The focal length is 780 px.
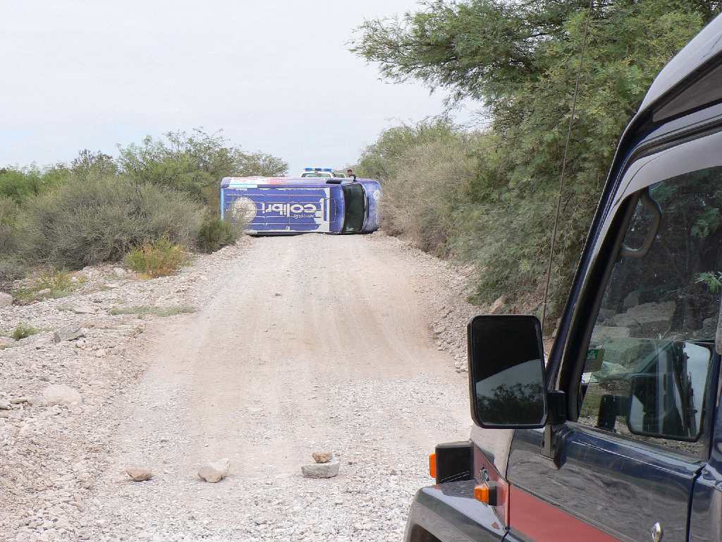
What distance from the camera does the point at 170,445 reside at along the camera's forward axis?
763 cm

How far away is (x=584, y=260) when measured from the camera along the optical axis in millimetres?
1870

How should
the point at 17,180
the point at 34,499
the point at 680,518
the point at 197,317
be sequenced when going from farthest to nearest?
the point at 17,180
the point at 197,317
the point at 34,499
the point at 680,518

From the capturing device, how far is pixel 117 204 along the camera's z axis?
73.7 ft

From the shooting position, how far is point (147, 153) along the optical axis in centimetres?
3091

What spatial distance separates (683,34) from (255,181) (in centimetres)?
2380

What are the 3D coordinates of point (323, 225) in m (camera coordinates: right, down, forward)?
(-1.50, -1.84, 31.64)

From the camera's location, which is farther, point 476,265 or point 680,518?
point 476,265

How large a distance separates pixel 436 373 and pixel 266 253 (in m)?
14.3

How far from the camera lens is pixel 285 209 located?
31.1 m

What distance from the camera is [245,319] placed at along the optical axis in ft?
46.6

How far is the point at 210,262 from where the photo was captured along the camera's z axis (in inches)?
853

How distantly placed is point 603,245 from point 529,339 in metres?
0.27

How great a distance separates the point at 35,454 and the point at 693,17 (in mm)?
8119

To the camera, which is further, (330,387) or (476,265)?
(476,265)

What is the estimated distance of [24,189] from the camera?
3569 cm

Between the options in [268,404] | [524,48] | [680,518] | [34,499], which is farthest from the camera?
[524,48]

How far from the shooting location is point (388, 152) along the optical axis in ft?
139

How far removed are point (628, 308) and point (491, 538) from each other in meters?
0.79

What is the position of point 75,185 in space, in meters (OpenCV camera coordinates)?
(-8.45, -2.53, 23.08)

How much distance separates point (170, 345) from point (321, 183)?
64.8 ft

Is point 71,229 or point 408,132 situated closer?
point 71,229

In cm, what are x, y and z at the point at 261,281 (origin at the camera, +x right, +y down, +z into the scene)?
(-233, 24, 1822)
